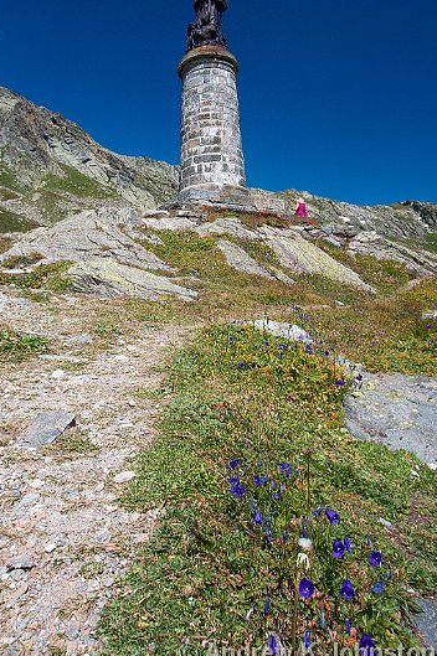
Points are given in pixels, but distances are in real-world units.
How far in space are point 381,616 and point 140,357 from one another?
565 centimetres

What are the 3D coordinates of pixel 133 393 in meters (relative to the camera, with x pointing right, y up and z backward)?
(-1.21, -0.93, -6.00)

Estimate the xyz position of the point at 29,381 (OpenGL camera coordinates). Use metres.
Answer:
(-2.82, -0.79, -6.25)

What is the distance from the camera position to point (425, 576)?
10.4 ft

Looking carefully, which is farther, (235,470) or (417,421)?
(417,421)

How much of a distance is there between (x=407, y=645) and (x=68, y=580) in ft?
7.27

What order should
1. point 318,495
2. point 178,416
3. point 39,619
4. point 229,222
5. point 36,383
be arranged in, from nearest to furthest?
point 39,619, point 318,495, point 178,416, point 36,383, point 229,222

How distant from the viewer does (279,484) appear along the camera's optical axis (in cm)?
379

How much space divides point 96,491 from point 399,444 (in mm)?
3533

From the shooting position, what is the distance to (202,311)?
38.4 ft

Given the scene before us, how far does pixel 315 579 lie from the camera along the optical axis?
2933mm

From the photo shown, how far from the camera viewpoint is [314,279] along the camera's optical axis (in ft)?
66.6

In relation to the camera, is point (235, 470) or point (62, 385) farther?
point (62, 385)

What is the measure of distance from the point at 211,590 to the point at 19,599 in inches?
49.4

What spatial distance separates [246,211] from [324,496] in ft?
76.7

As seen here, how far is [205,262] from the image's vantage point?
19266mm

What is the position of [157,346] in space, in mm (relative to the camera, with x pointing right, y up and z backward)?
(-1221, -366, -8355)

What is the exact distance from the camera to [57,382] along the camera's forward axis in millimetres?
6304

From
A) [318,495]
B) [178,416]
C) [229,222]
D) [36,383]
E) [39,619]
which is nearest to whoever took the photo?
[39,619]

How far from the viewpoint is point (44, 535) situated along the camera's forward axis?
330 cm

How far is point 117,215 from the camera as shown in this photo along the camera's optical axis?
22201 millimetres

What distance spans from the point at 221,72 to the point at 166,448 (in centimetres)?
2832

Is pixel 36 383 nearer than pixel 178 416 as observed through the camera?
No
